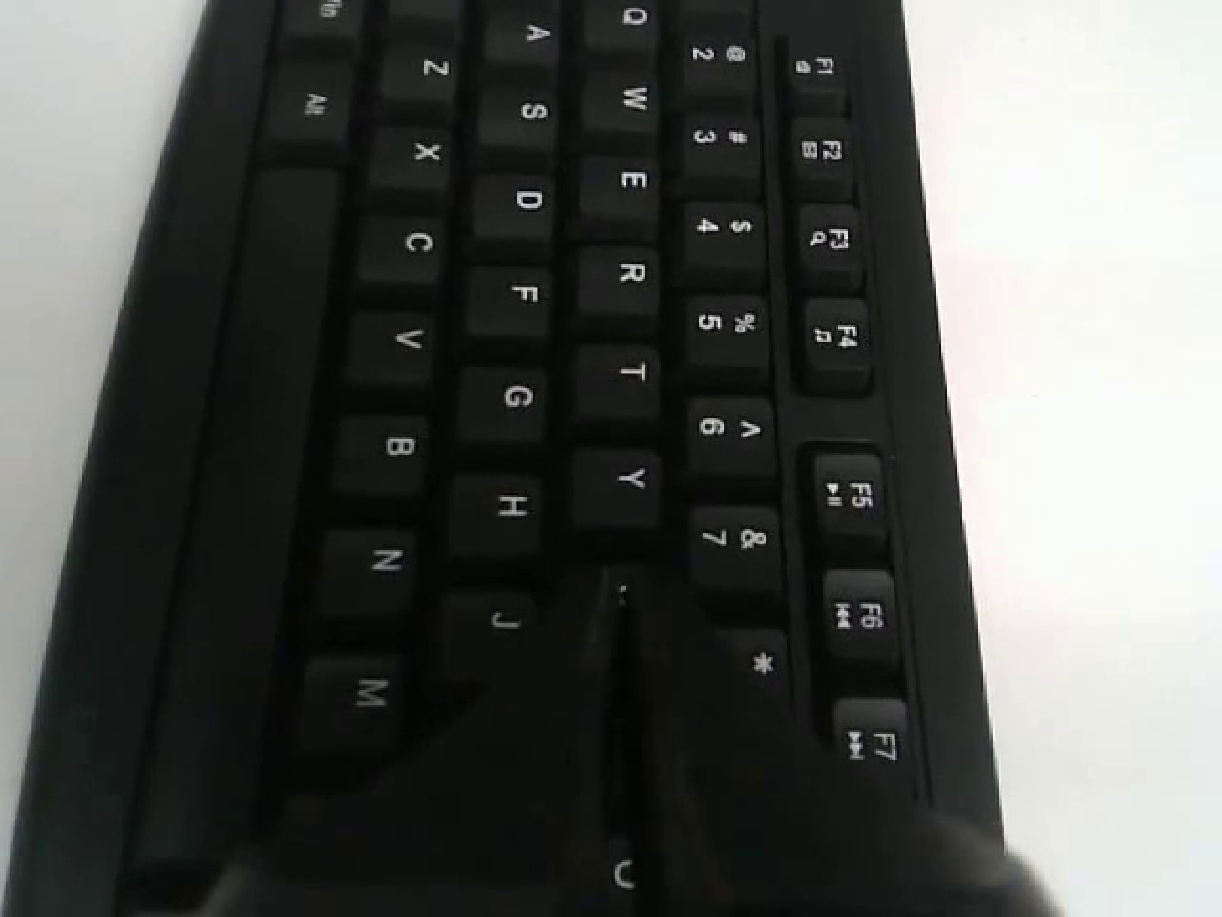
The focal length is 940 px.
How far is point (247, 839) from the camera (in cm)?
13.0
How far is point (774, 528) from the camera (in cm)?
14.9
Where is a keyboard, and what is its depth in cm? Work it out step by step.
Pixel: (520, 291)
Endpoints: (86, 468), (943, 382)
Apparent size = √((943 - 86)² + (468 - 382)²) = 861 px
Real size ≈ 14.3 cm
Distance = focal length × real size / apparent size = 940 × 14.3 / 861 = 15.6 cm
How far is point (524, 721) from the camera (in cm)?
7.8
